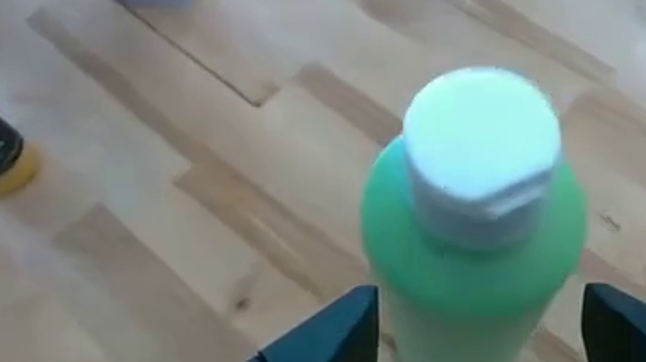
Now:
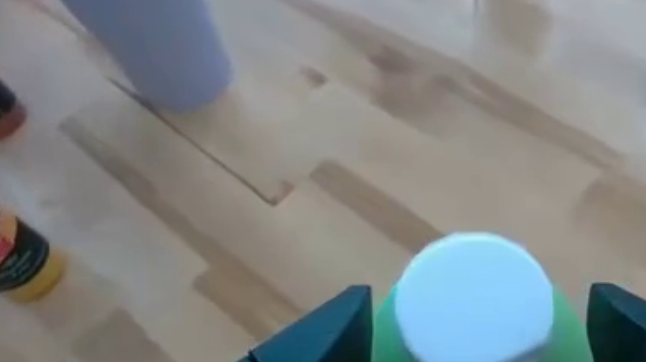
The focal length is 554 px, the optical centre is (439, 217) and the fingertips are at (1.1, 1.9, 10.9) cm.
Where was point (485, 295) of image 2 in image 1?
[492, 126]
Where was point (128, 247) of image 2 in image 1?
[105, 144]
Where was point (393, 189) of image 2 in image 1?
[381, 94]
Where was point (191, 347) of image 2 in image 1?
[175, 243]
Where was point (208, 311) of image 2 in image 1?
[191, 209]
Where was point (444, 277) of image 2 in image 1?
[451, 111]
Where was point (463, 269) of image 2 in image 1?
[470, 103]
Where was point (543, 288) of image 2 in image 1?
[547, 123]
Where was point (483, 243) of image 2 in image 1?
[488, 80]
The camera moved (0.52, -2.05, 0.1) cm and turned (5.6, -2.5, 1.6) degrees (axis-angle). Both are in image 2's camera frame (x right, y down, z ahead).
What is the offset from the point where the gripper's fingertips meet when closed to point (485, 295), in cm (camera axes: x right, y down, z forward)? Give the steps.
Match in image 1: (492, 126)
Lens distortion: small
Corrected for the turn = (492, 126) rotated by (-5.6, 2.5, -1.6) degrees = (514, 179)
Parallax in y = 179 − 295 = -116 px
Pixels from centre = 179 − 217 = -38 px
Depth = (focal length × move down − pixels from centre × move ahead) / parallax = (554 × (-2.05) − (-38) × 0.1) / (-116) = (-1135.7 − (-3.8)) / (-116) = -1131.9 / (-116) = 9.8 cm
Right of the camera = (x − centre x) × depth / focal length = (485 − 439) × 9.8 / 554 = 0.8 cm
Down from the camera = (y − centre y) × depth / focal length = (295 − 217) × 9.8 / 554 = 1.4 cm
From the fingertips = (right, down, depth) − fingertips = (0.8, 1.4, 9.8) − (1.1, 1.9, 10.9) = (-0.3, -0.5, -1.1) cm
Between the fingers? yes
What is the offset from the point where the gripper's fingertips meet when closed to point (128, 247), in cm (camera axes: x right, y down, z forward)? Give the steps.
Match in image 1: (105, 144)
Lens distortion: small
Corrected for the turn = (105, 144) rotated by (-5.6, 2.5, -1.6) degrees = (138, 208)
Parallax in y = 208 − 247 = -39 px
Pixels from centre = 208 − 217 = -9 px
Depth = (focal length × move down − pixels from centre × move ahead) / parallax = (554 × (-2.05) − (-9) × 0.1) / (-39) = (-1135.7 − (-0.9)) / (-39) = -1134.8 / (-39) = 29.1 cm
Right of the camera ≈ -16.5 cm
Down from the camera ≈ 1.6 cm
From the fingertips = (right, down, depth) − fingertips = (-16.5, 1.6, 29.1) − (1.1, 1.9, 10.9) = (-17.6, -0.3, 18.2) cm
Between the fingers? no
